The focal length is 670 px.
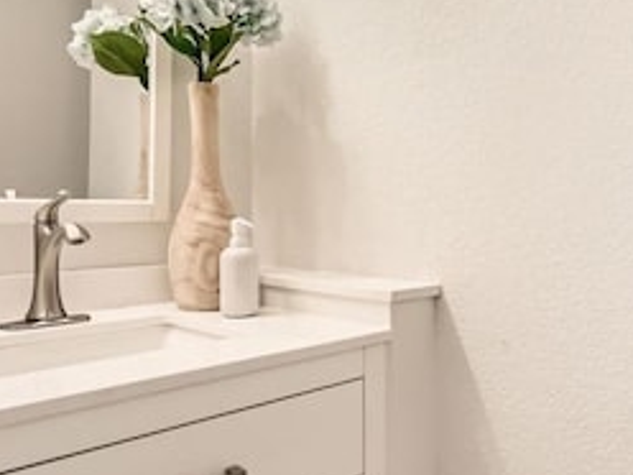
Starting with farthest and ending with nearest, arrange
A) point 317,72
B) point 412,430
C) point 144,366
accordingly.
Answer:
1. point 317,72
2. point 412,430
3. point 144,366

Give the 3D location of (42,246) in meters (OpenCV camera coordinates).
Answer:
(-0.46, 0.01, 1.16)

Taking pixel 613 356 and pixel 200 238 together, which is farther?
pixel 200 238

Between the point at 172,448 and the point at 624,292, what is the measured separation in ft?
2.15

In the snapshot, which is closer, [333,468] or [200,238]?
[333,468]

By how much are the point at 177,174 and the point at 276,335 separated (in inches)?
20.9

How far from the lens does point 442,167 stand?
1164 mm

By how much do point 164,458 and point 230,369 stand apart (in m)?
0.13

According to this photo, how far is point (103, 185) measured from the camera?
1.33 metres

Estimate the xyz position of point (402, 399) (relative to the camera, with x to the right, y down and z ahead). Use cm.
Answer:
(15, 27, 112)

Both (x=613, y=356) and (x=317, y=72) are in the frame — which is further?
(x=317, y=72)

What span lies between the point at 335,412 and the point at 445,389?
0.25 meters

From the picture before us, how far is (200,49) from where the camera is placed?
129cm

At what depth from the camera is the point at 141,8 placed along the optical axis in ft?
4.20

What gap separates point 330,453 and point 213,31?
791mm

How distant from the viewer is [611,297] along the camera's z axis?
37.8 inches

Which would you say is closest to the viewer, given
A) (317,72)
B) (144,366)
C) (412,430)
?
(144,366)

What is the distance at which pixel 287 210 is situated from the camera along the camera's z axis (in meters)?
1.45

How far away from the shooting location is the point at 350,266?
1.32 m

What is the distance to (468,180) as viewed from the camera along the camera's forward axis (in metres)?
1.13

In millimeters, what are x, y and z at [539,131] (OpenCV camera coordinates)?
(351, -166, 1030)

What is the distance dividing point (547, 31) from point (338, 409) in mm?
664

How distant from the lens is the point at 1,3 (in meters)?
1.19
